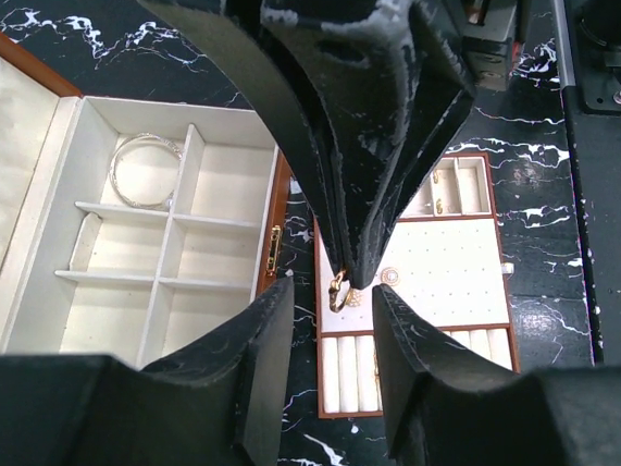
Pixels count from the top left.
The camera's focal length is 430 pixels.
**Left of the end effector or right of it, where's the box at column 100, row 274?**
left

**how far forward along the tool axis is the box at column 100, row 274 relative to the finger tips**
4.3 inches

